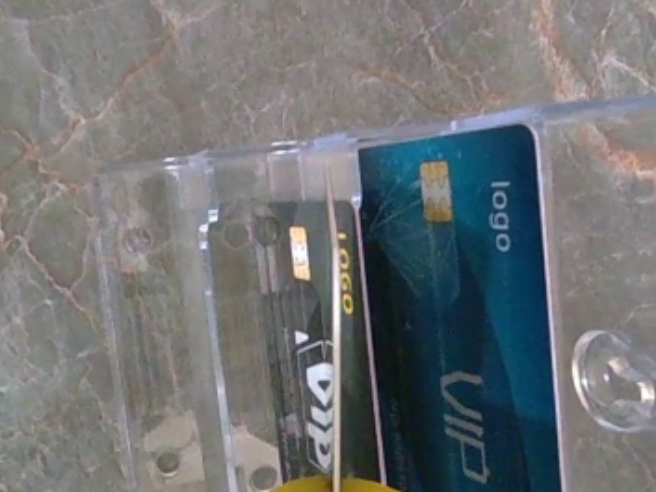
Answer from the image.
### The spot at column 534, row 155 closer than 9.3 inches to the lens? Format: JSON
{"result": true}

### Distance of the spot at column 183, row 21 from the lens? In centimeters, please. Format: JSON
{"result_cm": 19.2}

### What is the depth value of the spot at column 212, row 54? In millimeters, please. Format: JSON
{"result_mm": 194}

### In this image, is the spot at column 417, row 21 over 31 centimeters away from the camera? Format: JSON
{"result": false}

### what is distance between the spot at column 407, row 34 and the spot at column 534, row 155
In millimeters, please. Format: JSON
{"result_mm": 104}

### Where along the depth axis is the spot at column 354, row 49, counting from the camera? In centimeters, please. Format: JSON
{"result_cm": 20.1}

